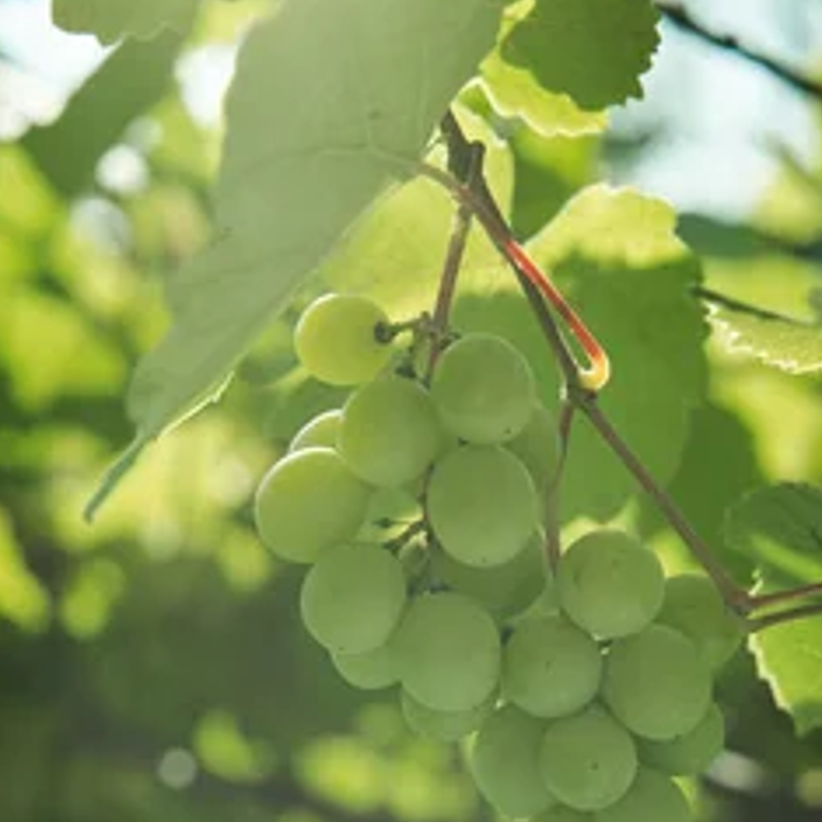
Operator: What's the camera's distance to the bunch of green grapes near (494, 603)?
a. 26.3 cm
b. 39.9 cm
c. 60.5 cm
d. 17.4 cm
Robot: b
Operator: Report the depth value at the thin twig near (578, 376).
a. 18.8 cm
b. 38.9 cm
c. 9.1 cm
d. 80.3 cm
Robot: b
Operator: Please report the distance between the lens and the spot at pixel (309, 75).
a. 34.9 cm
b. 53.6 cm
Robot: a
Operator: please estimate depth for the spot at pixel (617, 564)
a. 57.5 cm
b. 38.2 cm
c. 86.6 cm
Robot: b
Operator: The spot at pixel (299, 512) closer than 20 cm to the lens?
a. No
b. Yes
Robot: a
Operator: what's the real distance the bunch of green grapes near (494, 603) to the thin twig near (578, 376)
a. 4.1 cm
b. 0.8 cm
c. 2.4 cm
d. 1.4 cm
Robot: a
